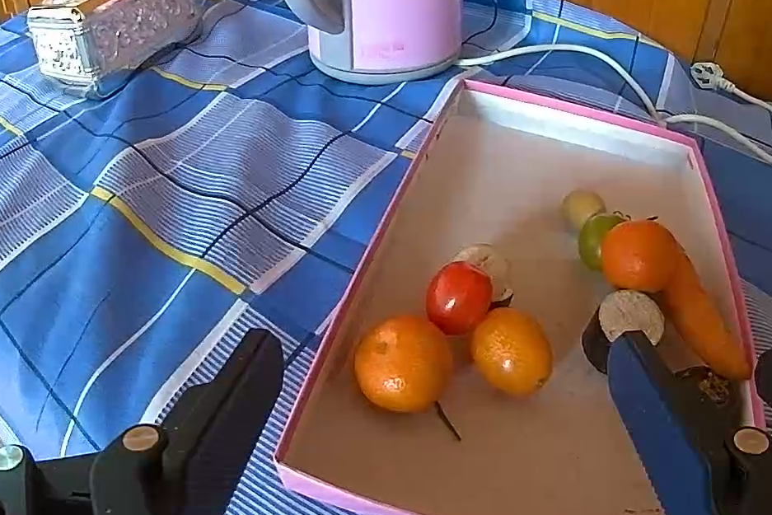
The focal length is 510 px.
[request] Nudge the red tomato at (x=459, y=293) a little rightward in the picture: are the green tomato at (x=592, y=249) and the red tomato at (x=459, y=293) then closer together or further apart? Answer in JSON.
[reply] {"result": "closer together"}
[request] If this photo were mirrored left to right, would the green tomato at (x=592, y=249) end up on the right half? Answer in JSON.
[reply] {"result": "no"}
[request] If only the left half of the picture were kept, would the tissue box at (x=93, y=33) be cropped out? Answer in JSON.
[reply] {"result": "no"}
